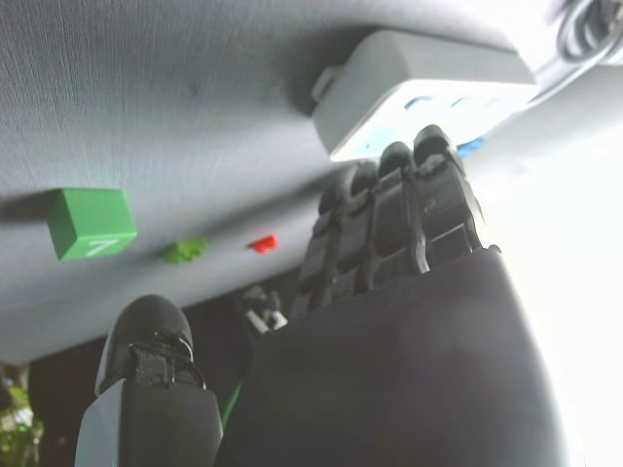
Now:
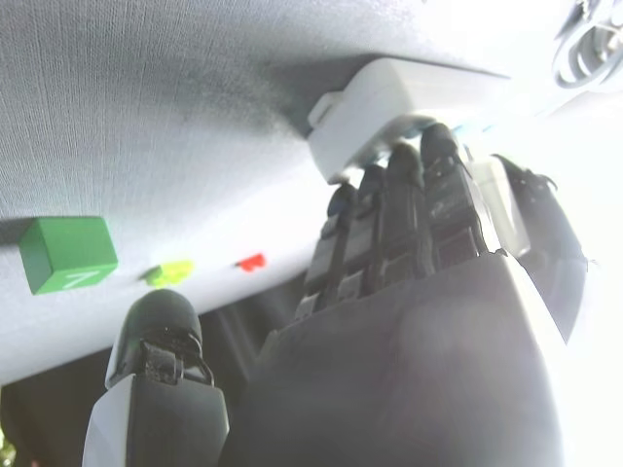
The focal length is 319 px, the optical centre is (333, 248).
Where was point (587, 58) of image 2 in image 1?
[594, 30]
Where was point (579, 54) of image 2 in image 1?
[586, 26]
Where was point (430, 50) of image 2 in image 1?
[430, 22]
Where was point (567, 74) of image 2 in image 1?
[573, 46]
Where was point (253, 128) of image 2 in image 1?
[259, 103]
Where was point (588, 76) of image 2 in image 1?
[594, 48]
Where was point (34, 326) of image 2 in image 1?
[60, 300]
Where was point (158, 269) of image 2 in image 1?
[174, 246]
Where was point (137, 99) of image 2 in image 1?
[150, 72]
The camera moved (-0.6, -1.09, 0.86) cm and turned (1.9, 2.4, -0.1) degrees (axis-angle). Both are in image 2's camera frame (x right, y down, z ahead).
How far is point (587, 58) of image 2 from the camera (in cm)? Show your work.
Match in image 1: (594, 30)
Lens distortion: too large to triangulate
Depth by eye ~ 22.8 cm
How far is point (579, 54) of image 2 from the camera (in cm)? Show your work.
Match in image 1: (586, 26)
Lens distortion: too large to triangulate
Depth by eye ~ 22.6 cm
